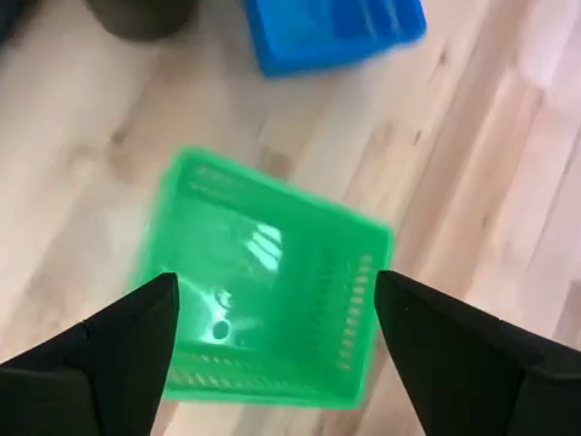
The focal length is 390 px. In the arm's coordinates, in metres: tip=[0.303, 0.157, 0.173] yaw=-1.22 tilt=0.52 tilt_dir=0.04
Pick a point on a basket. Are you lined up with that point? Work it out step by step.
Basket: at (262, 281)
Where the gripper would land: (214, 283)
Error right in the picture ~ 0.036 m
Error up in the picture ~ 0.001 m
Picture right, in the arm's axes = (cos(yaw), sin(yaw)) = (cos(-1.22), sin(-1.22)) = (0.344, -0.939)
Picture up, in the arm's axes = (-sin(yaw), cos(yaw)) = (0.939, 0.344)
Move = error right * picture right + error up * picture up = 0.036 * (0.344, -0.939) + 0.001 * (0.939, 0.344) = (0.013, -0.033) m
Target = tip + move = (0.303, 0.157) + (0.013, -0.033) = (0.316, 0.124) m
Distance to move = sqrt(0.013**2 + (-0.033)**2) = 0.035 m
Lined up (within 0.02 m)? 0.035 >= 0.02, so no
